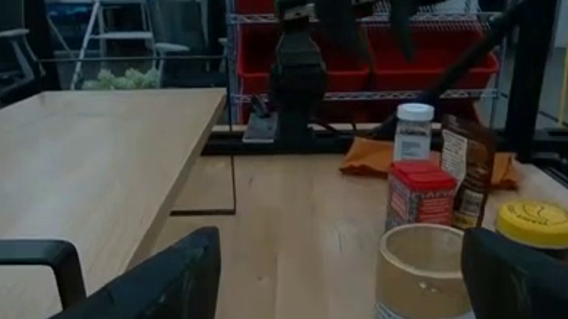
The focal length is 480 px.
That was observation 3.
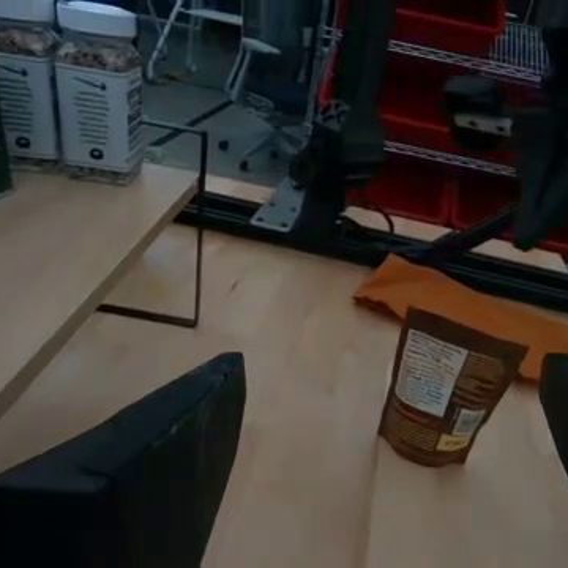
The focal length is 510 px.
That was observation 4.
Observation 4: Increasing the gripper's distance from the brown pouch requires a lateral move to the left.
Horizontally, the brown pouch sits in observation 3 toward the right.
